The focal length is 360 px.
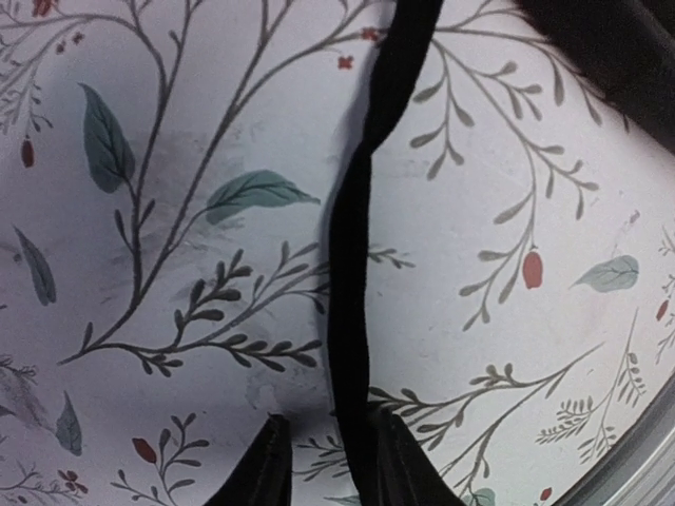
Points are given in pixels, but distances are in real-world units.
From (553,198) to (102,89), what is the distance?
0.124 metres

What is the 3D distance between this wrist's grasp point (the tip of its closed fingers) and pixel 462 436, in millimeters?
41

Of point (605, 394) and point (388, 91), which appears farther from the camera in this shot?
point (605, 394)

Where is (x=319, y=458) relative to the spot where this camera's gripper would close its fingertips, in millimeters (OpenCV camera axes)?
(-5, 12, 3)

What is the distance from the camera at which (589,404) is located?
3.90 inches

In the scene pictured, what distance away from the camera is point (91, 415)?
0.093m

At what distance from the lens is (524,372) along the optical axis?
9.4cm

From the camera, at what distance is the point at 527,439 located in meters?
0.100

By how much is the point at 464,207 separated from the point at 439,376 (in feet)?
0.153

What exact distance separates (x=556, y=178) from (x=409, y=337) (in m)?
0.059

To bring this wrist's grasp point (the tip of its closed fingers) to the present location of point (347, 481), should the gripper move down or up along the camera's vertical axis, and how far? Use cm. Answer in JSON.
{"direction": "down", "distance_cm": 2.4}

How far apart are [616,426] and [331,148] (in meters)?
0.152

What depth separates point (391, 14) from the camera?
0.075m

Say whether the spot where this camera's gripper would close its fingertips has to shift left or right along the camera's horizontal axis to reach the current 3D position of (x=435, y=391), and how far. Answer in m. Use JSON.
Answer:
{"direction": "right", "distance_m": 0.028}

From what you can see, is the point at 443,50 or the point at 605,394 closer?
the point at 443,50

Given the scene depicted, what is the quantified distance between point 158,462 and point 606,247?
16.0 centimetres

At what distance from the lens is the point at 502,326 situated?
0.091 metres

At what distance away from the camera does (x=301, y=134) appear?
80 millimetres

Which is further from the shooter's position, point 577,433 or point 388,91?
point 577,433

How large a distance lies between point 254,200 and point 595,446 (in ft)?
0.514

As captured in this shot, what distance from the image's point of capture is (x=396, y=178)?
82mm

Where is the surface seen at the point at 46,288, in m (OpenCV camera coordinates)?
(-0.087, 0.012, 0.084)

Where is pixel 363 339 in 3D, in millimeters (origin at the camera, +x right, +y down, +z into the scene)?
(7, 23, 89)

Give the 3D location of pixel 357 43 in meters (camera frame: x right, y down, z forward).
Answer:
(0.005, -0.048, 0.076)

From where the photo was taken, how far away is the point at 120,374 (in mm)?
90
